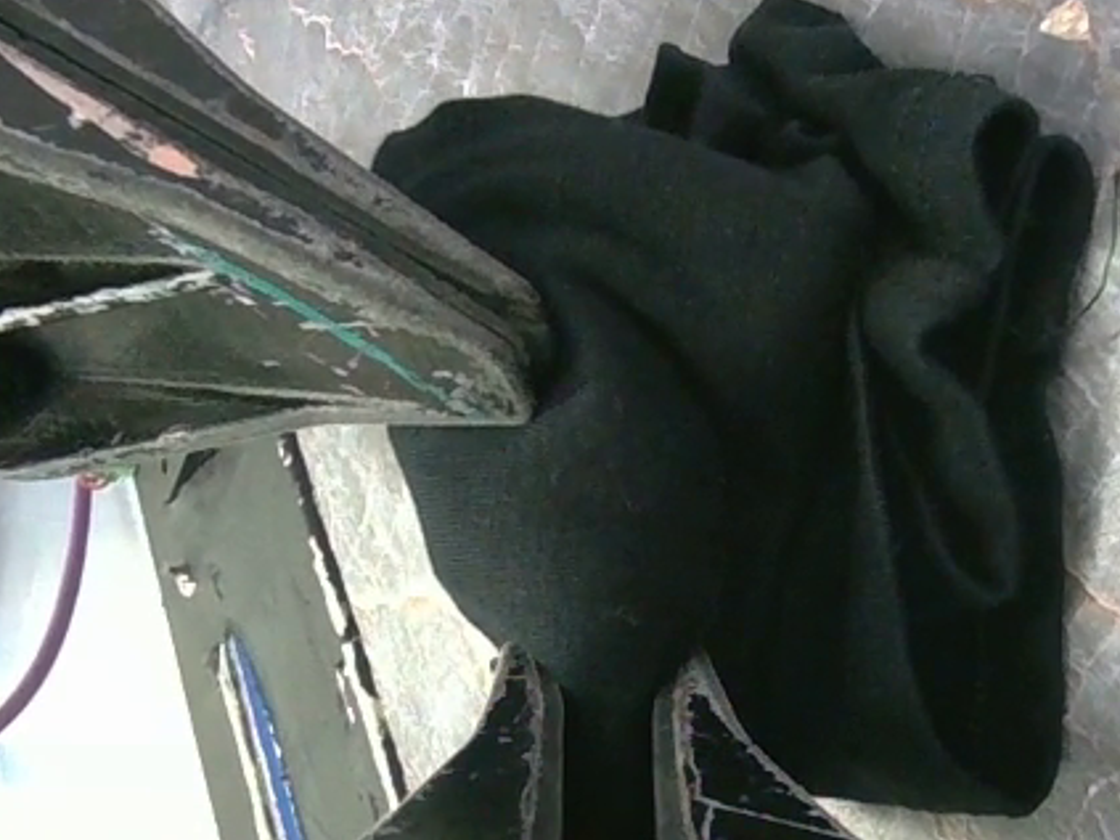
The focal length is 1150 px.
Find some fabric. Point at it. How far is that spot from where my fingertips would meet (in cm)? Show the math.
Where the fingertips would meet: pixel (620, 665), depth ~ 15.0 cm
Fabric: pixel (766, 499), depth ~ 13.6 cm
Forward = object depth - fingertip depth = 13.6 - 15.0 = -1.4 cm
Right of the fingertips ~ 1.7 cm
Down from the fingertips ~ -2.1 cm
Straight-line distance = sqrt(forward**2 + right**2 + down**2) = sqrt((-1.4)**2 + 1.7**2 + (-2.1)**2) = 3.0 cm
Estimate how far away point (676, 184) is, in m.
0.13
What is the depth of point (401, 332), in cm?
12.2
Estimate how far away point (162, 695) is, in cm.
40.9
